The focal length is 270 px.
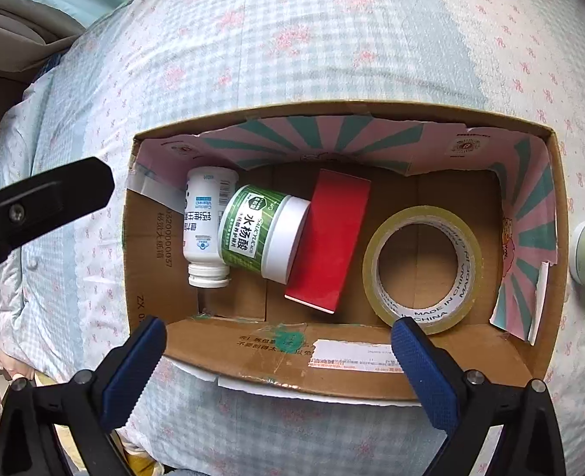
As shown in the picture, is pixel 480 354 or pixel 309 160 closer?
pixel 480 354

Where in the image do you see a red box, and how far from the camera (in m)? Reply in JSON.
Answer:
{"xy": [331, 241], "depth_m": 0.193}

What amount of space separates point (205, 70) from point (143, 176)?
0.181m

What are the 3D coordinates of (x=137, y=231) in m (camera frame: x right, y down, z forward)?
(-0.126, -0.006, 0.192)

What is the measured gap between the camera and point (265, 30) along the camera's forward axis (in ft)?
0.819

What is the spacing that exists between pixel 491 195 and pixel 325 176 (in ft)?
0.497

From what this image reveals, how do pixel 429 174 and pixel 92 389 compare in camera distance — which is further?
pixel 429 174

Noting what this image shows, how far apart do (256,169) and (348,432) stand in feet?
0.922

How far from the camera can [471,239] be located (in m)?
0.160

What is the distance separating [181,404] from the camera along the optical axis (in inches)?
10.79

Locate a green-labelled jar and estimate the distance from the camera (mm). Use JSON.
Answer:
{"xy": [262, 232], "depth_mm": 179}

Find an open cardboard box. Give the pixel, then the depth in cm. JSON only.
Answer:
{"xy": [234, 355], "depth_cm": 17.2}

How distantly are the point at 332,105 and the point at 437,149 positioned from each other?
8.1cm

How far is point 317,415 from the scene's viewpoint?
226 millimetres

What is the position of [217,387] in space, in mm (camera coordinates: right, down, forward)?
(-84, 171, 261)

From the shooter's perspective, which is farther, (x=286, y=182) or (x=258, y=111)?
(x=286, y=182)

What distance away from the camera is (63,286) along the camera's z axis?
37.4cm

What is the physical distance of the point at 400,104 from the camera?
0.124 meters

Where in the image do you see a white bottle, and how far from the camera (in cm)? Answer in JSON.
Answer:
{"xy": [205, 229], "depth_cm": 21.3}

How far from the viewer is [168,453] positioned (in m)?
0.281

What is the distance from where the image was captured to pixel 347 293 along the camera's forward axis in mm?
222
